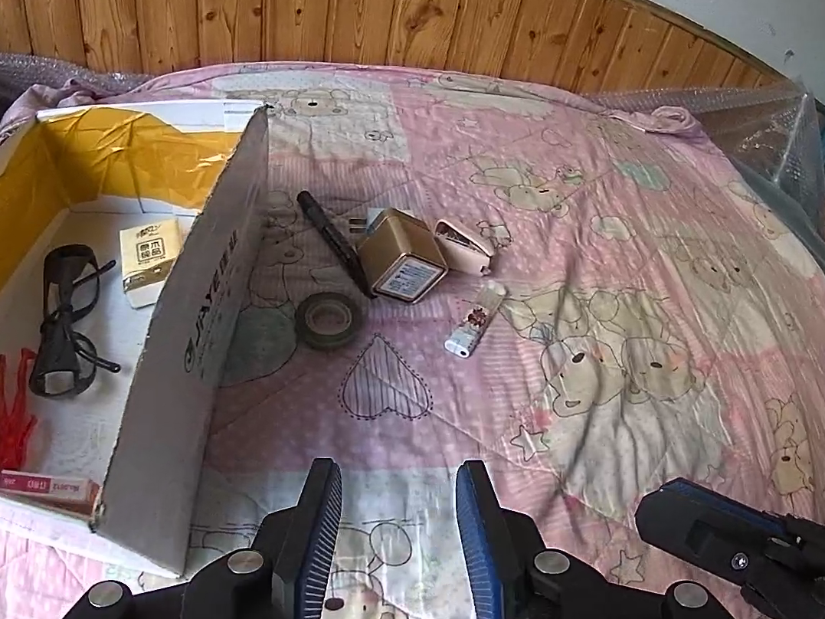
With col = int(2 * x / width), which index would the cardboard box located at [83, 175] get, column 0 or column 1? column 0
If the photo were rotated a quarter turn clockwise, would the cardboard box located at [83, 175] end up nearer the top or bottom? top
